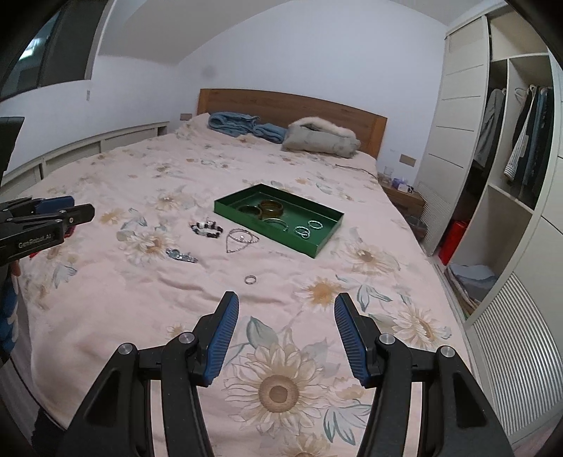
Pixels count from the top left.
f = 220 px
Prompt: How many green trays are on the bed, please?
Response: One green tray

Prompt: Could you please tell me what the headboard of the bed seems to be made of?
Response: The headboard seems to be made of brown wood.

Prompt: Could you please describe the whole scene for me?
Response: This is a bedroom with a large bed covered in a pale pink floral bedspread, where some jewellery lies loose beside an open green tray holding more pieces. Folded blue clothing and a grey pillow are near the headboard, and an open wardrobe with hanging clothes stands on the right. Black gripper fingers show at the bottom, and another dark mechanical device is at the left edge.

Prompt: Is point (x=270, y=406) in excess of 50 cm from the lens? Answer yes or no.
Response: no

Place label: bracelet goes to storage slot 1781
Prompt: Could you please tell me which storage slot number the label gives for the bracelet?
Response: Slot 1781

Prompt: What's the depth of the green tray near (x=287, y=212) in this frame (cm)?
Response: 63.3 cm

